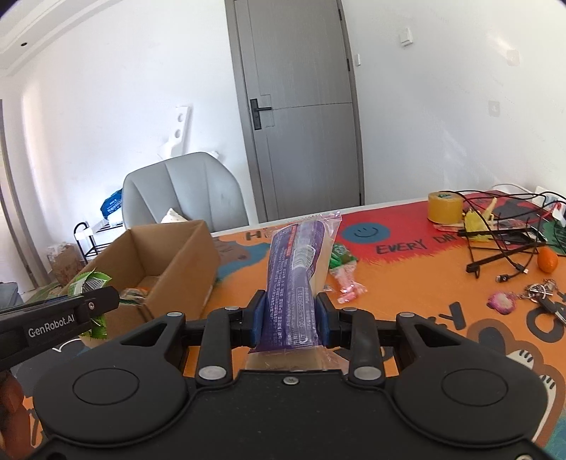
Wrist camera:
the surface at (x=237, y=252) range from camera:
48 cm
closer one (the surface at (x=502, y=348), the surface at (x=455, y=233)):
the surface at (x=502, y=348)
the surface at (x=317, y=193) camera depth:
200 cm
